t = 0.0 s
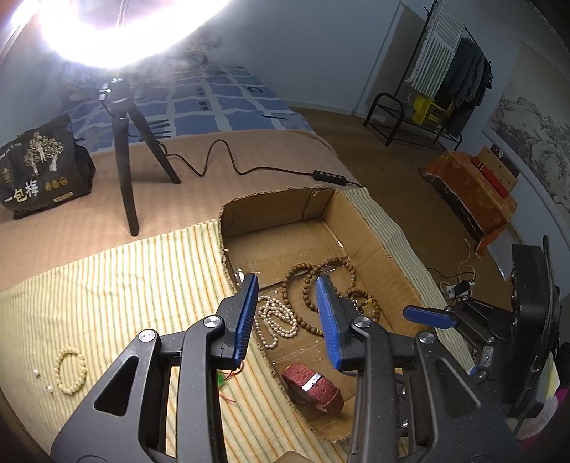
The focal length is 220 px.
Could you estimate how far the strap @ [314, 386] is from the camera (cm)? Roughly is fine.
13
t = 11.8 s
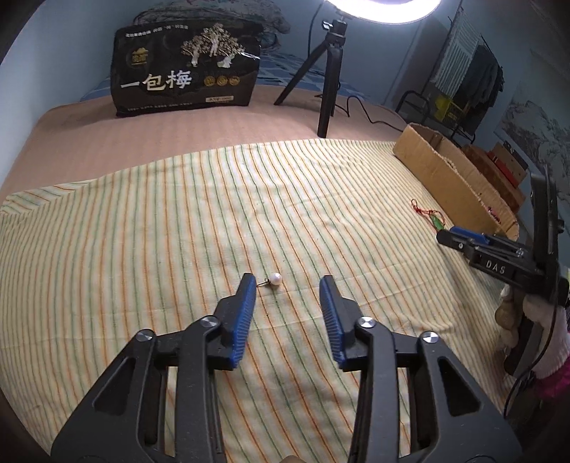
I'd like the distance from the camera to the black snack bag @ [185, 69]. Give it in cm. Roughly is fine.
24
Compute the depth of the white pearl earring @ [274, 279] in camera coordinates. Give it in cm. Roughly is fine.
14
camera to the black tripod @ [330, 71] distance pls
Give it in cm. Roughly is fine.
27
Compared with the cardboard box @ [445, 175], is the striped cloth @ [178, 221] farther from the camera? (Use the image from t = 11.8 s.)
No
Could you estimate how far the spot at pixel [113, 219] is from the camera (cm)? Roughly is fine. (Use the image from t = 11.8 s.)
14
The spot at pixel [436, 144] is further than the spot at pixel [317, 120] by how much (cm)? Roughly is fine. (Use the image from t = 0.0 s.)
74
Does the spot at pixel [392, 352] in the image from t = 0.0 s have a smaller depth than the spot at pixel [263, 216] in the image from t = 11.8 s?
Yes
